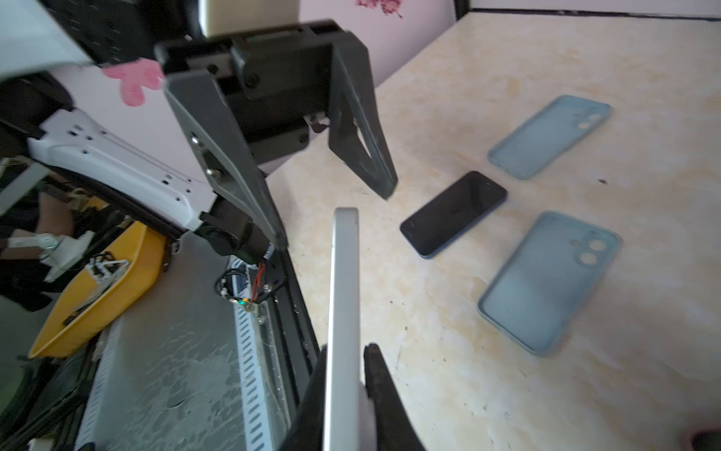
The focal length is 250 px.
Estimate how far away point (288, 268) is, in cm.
46.8
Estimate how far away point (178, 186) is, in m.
0.379
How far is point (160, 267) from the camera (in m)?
0.663
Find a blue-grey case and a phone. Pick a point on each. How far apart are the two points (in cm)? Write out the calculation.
Blue-grey case: at (572, 116), depth ≈ 36.9 cm
Phone: at (451, 213), depth ≈ 36.7 cm
Difference in the image plane ≈ 22.1 cm
Depth difference = 36.9 − 36.7 = 0.2 cm
Straight-line distance = √(difference in the image plane² + depth difference²) = √(22.1² + 0.2²) = 22.1 cm
